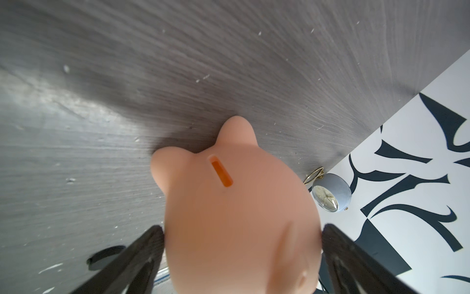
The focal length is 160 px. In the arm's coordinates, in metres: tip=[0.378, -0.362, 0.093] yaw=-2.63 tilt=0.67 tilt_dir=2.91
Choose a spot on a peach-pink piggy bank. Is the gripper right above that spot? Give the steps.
Peach-pink piggy bank: at (243, 231)
Going straight down, the gripper lands at: (194, 143)
Gap right in the image ≈ 0.000 m
Gap up in the image ≈ 0.024 m, ignoring height (the point only appears below the landing spot because of the viewpoint)
Image right, in the arm's axes = (cos(yaw), sin(yaw)) = (cos(-2.63), sin(-2.63)) = (-0.872, -0.490)
Image up, in the arm's axes = (-sin(yaw), cos(yaw)) = (0.490, -0.872)
Move = gap right × image right + gap up × image up = 0.000 × (-0.872, -0.490) + 0.024 × (0.490, -0.872) = (0.012, -0.021) m
Goal = tip + move = (0.378, -0.362) + (0.012, -0.021) = (0.390, -0.383) m
Length of the move = √(0.012² + (-0.021)²) = 0.024 m
Lined up (within 0.02 m)? 0.024 ≥ 0.02, so no
